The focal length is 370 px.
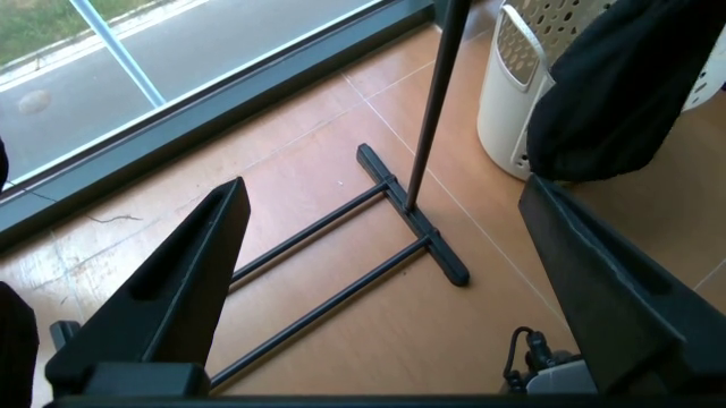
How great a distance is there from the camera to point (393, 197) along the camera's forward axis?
704 millimetres
